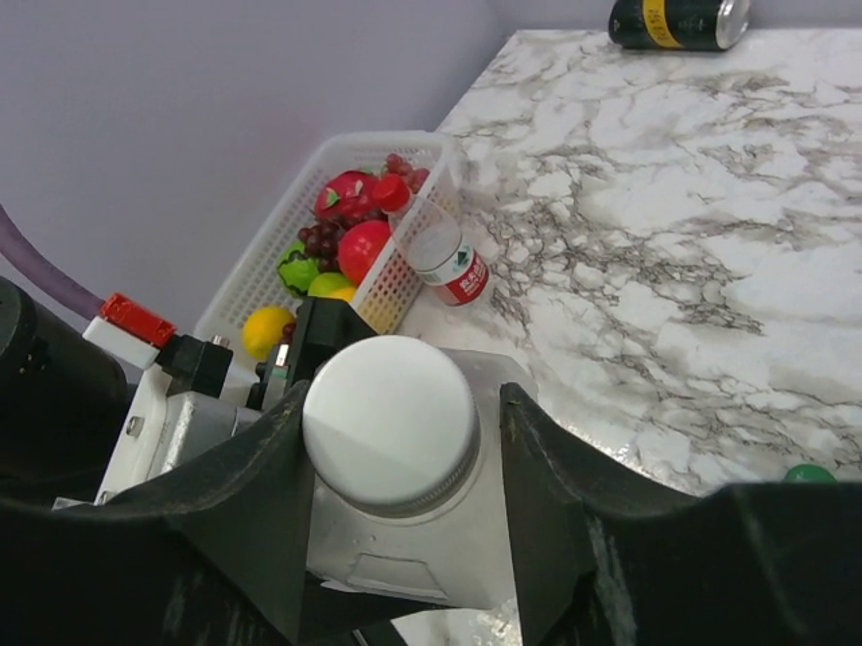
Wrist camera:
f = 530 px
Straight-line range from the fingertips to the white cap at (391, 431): 3.8 centimetres.
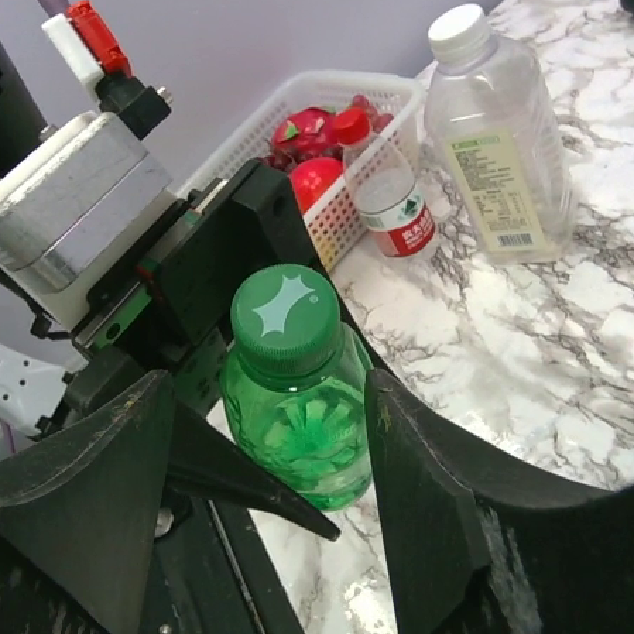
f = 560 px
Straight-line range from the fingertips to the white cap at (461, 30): 33.0 centimetres.
